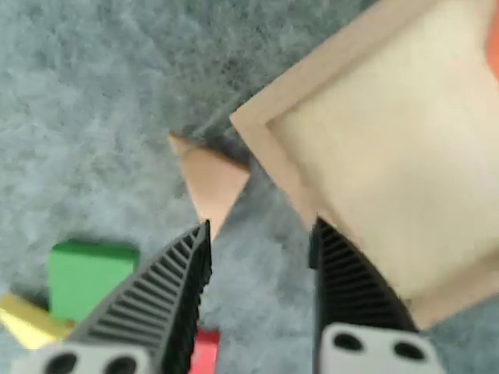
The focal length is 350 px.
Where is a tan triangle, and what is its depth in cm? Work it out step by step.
Location: (211, 183)
Edges: (186, 188), (244, 165)
Size in pixels = sqrt((244 - 186)^2 + (188 - 165)^2) = 62 px
Real size: about 2.5 cm
Distance from the camera = focal length * real size / size in pixels = 350 * 2.5 / 62 = 14.1 cm
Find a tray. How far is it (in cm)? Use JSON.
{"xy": [284, 175], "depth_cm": 14.4}
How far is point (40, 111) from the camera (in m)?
0.142
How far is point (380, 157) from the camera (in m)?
0.142
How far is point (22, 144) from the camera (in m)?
0.147
